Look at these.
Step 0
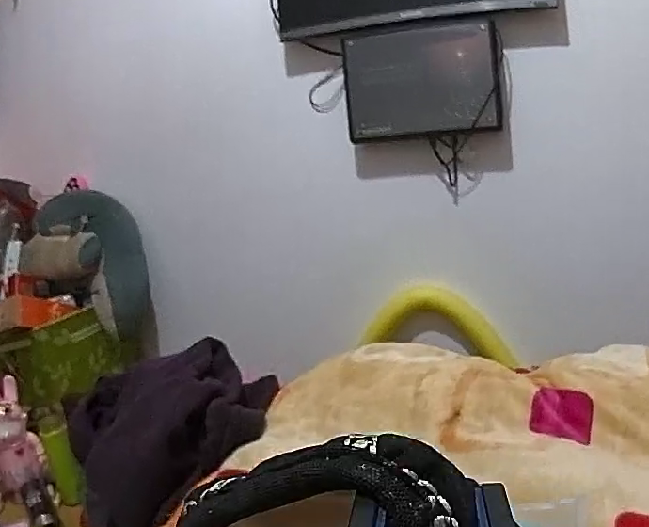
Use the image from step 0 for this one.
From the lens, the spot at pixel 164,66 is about 1.71m away.
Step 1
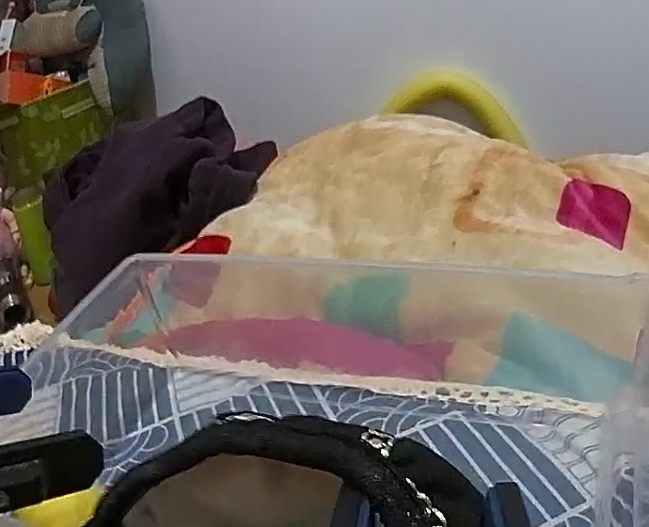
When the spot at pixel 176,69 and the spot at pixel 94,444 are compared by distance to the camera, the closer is the spot at pixel 94,444.
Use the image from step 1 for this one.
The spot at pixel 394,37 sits 1.39m from the camera.
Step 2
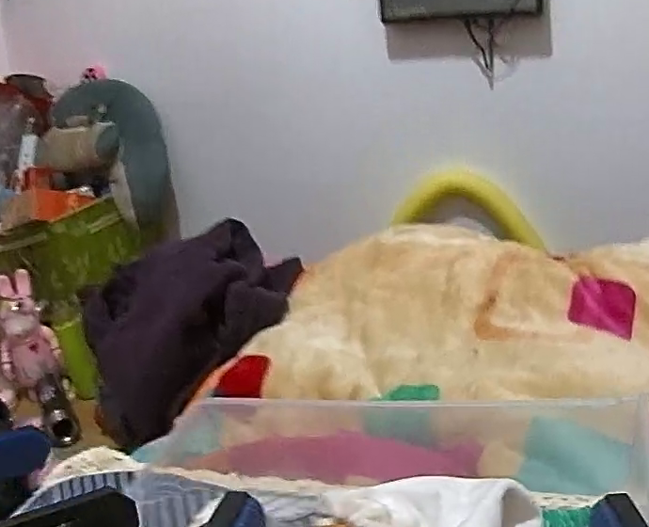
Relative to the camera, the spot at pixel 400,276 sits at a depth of 0.77m.
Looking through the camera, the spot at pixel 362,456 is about 0.31m away.
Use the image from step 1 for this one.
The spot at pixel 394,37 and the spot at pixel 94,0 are 0.89m apart.
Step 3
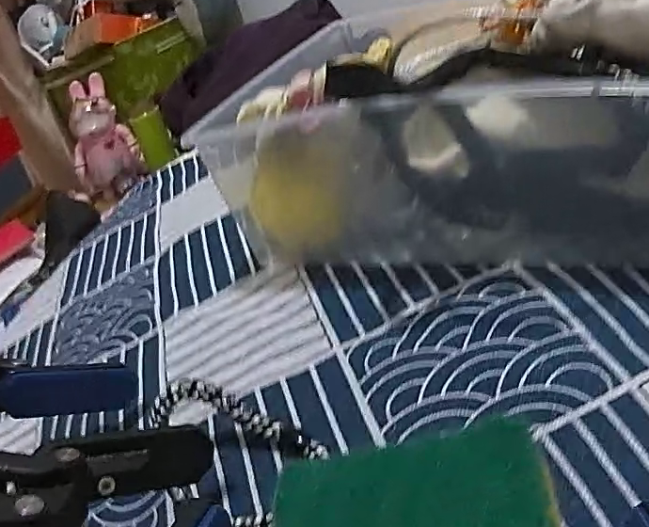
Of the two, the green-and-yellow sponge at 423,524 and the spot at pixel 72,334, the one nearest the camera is the green-and-yellow sponge at 423,524.
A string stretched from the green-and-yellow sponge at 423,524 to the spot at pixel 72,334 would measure 0.24m.
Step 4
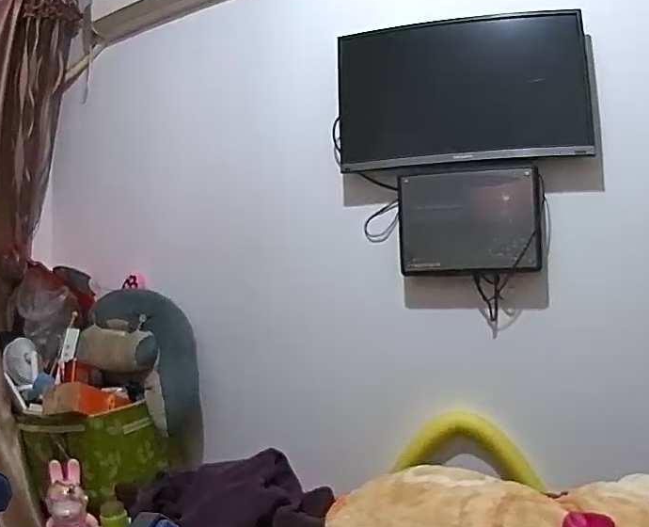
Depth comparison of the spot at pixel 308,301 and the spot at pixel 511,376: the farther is the spot at pixel 308,301.
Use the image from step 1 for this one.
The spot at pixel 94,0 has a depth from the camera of 1.50m.
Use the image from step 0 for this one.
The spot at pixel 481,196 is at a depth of 1.45m.
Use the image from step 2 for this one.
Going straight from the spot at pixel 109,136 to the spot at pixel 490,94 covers 1.09m.
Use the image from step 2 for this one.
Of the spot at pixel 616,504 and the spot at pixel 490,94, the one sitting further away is the spot at pixel 490,94.
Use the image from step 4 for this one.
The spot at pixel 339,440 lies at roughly 1.75m from the camera.
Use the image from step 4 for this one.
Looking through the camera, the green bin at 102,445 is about 1.58m away.
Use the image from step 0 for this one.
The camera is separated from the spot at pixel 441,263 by 1.53m.
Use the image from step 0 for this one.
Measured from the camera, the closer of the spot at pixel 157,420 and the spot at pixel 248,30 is the spot at pixel 157,420.
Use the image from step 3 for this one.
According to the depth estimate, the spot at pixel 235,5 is 1.69m from the camera.
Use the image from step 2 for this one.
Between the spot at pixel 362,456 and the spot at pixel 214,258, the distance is 0.58m.
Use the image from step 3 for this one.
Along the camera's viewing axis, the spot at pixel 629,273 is 0.17m out.
